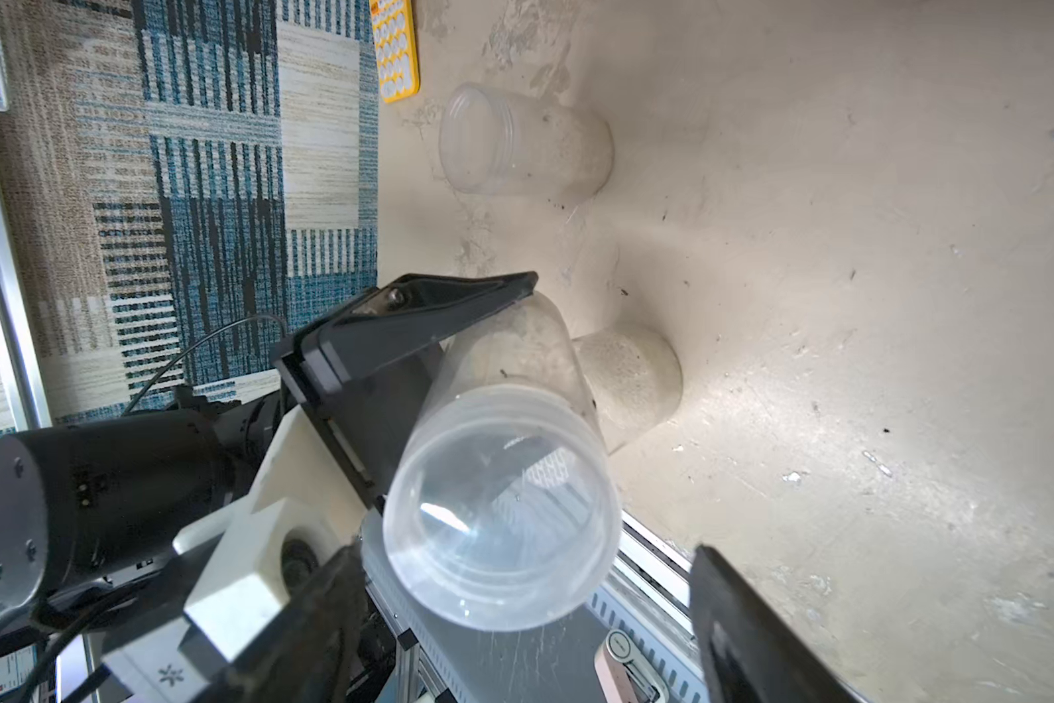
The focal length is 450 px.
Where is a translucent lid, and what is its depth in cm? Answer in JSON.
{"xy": [502, 558], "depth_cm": 10.4}
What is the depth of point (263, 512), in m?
0.13
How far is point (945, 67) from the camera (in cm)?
21.6
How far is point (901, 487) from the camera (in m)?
0.25
